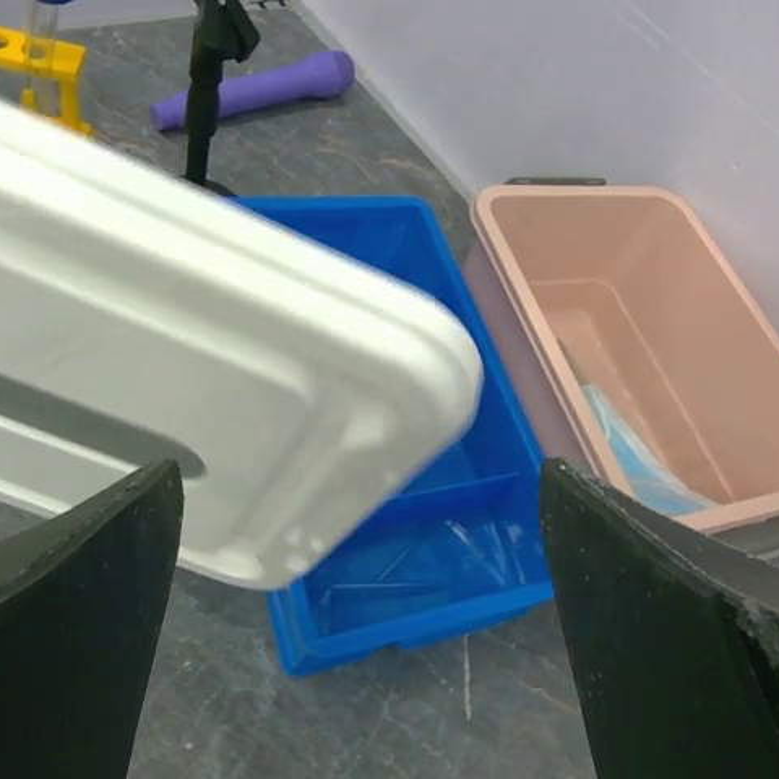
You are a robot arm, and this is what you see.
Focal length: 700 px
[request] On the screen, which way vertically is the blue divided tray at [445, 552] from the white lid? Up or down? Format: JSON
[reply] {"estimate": "down"}
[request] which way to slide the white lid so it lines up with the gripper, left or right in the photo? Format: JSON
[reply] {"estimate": "right"}
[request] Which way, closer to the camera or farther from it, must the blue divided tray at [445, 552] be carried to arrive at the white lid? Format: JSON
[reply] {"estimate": "closer"}
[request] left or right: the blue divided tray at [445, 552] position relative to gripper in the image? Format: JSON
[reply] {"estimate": "right"}
